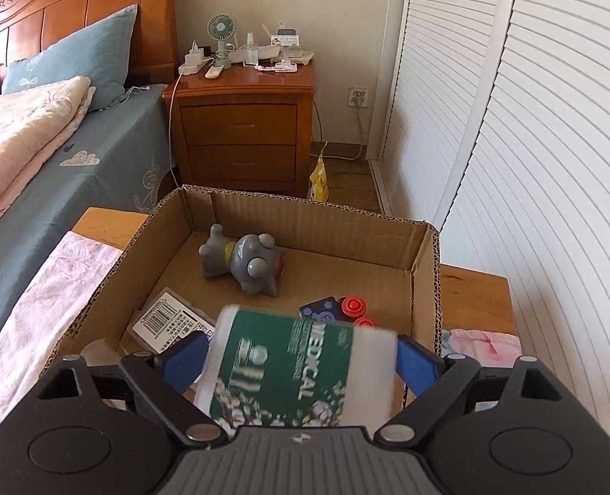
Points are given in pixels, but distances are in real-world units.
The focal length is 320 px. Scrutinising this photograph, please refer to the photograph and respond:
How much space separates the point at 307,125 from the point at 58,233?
764mm

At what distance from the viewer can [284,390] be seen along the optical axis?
0.106 m

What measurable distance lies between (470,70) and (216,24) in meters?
0.831

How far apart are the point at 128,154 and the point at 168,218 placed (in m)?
0.622

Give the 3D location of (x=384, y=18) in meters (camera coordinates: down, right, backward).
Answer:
(-0.890, 0.306, -1.024)

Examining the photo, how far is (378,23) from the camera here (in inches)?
40.94

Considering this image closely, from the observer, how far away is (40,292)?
0.951 ft

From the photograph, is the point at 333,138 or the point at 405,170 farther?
the point at 333,138

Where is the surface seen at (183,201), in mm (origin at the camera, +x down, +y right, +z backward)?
(-47, -123, -317)

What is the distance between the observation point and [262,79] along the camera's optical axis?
3.002 feet

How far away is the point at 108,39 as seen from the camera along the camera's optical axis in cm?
77.9

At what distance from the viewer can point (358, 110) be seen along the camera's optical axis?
1.332m

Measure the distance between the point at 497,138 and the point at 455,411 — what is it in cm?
54.6

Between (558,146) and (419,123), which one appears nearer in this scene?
(558,146)

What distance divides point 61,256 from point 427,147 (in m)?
0.901

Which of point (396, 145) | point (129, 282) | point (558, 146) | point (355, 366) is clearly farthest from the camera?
point (396, 145)

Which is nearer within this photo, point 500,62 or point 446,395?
point 446,395

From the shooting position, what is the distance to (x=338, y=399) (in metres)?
0.104

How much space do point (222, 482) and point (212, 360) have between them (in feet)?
0.238

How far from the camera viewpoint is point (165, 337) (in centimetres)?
23.9

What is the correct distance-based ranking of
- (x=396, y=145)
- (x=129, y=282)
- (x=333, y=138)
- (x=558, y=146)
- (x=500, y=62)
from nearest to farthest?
(x=129, y=282) < (x=558, y=146) < (x=500, y=62) < (x=396, y=145) < (x=333, y=138)

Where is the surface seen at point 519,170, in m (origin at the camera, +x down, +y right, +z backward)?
(-0.120, 0.324, -0.412)

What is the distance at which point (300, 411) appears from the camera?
0.102m
